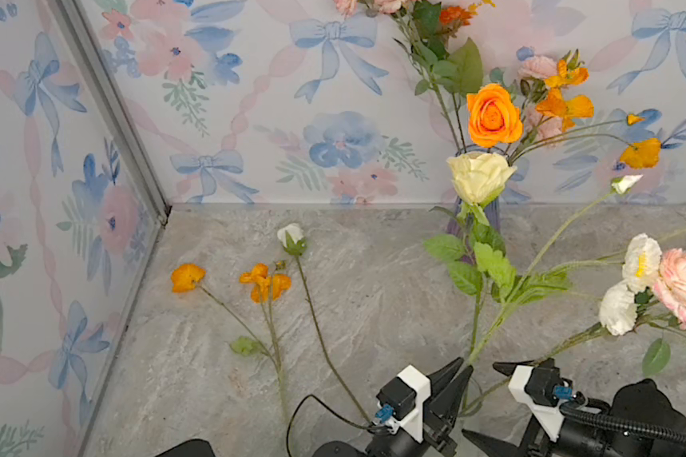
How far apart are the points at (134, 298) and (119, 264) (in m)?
0.071
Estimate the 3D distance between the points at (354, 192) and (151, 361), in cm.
50.8
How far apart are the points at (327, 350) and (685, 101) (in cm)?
77.3
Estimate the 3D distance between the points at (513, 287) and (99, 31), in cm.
80.7
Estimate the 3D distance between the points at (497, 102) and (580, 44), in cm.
36.6
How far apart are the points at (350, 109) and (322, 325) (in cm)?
39.7
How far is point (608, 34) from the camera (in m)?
0.987
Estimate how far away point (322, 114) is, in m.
1.098
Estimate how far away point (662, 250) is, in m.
0.556
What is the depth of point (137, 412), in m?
0.950
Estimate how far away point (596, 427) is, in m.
0.659
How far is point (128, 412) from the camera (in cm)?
95.0
